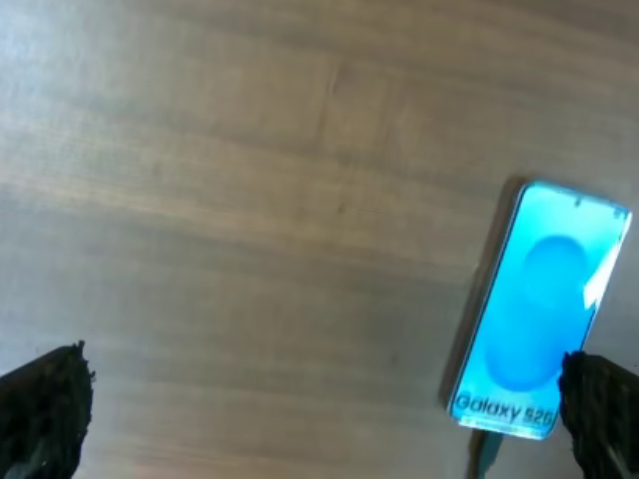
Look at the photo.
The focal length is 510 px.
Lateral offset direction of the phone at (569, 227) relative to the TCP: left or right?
right
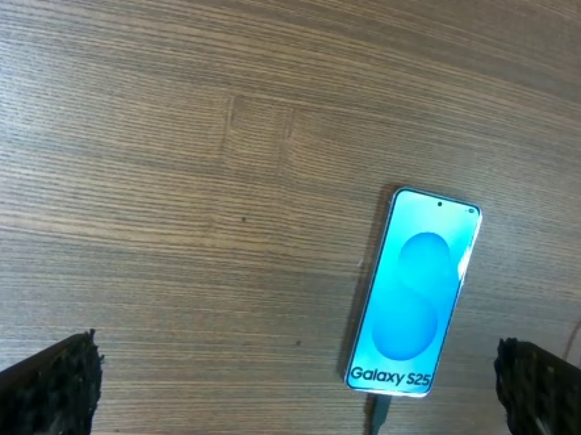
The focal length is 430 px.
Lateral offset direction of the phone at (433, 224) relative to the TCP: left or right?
right
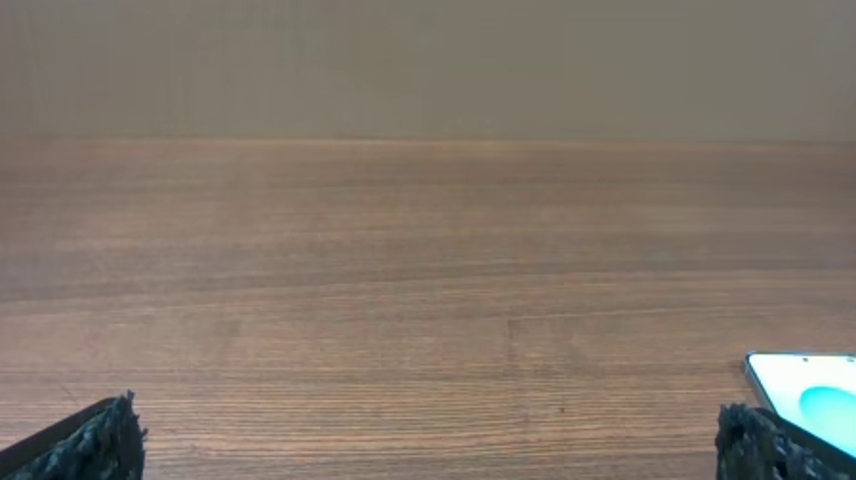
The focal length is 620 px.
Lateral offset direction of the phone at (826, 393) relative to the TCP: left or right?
right
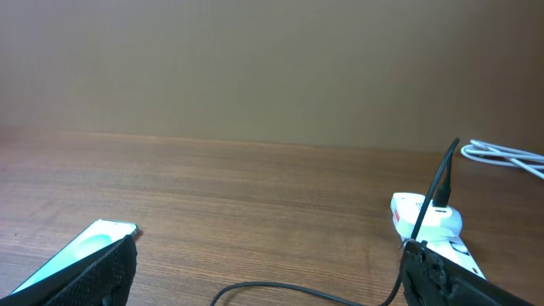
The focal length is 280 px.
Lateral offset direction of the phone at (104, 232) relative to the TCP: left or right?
left
